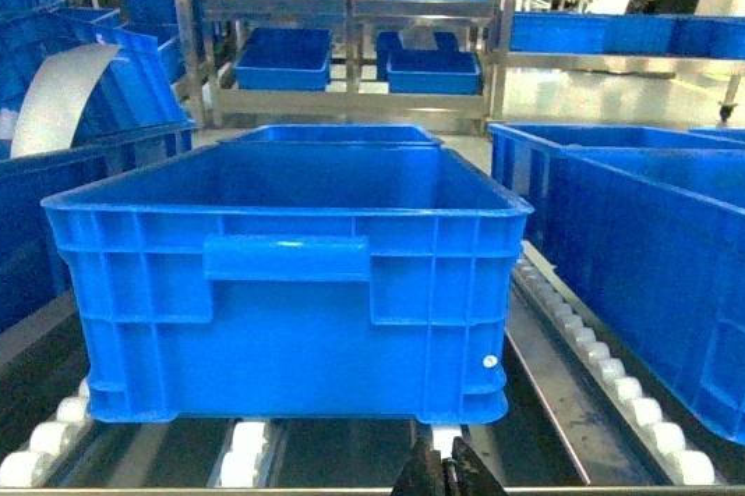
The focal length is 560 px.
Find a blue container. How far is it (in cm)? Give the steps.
Position in the image: (295, 279)
Opposite edges: (72, 281), (508, 283)
Span in the image = √((508 - 72)² + (283 - 281)²) = 436 px
Real span ≈ 28.9 cm
Depth = focal length × real span / span in the image = 560 × 28.9 / 436 = 37.1 cm
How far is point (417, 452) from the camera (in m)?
0.092
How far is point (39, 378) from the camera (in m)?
0.493
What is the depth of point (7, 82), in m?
0.744
